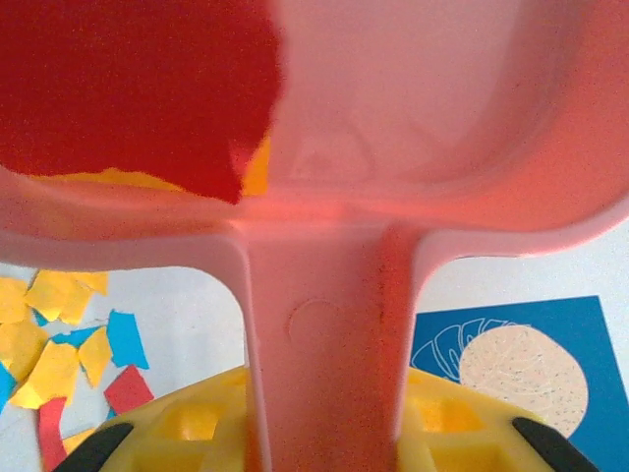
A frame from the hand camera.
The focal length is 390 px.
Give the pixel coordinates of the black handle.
I can't answer that: there isn't a black handle in the photo.
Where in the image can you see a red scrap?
(x=128, y=88)
